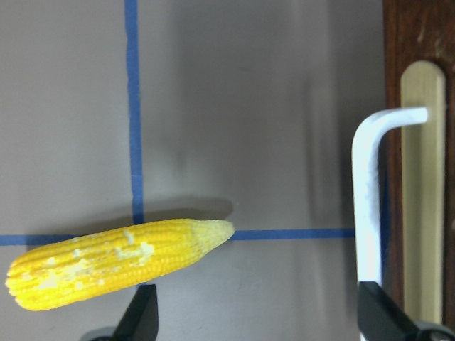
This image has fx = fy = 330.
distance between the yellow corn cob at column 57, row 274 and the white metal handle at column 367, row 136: 25 centimetres
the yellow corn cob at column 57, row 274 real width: 5 centimetres
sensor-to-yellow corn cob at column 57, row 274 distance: 26 centimetres
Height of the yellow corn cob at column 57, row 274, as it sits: 5 centimetres
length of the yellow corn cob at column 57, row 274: 18 centimetres
